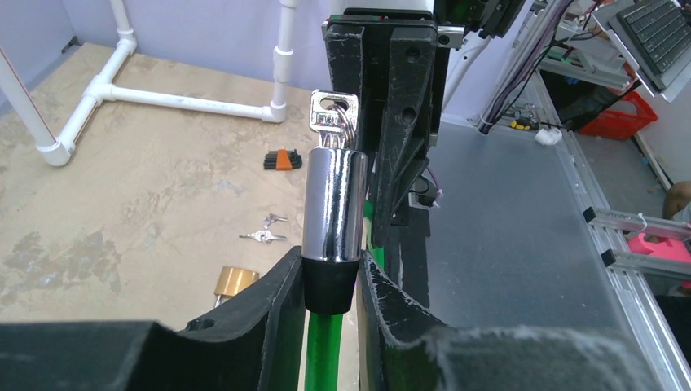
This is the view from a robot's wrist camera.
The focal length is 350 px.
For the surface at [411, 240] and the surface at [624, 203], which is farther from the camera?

the surface at [624, 203]

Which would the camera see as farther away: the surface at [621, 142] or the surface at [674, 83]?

the surface at [621, 142]

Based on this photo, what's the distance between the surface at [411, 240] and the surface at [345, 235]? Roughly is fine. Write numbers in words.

fifty-five centimetres

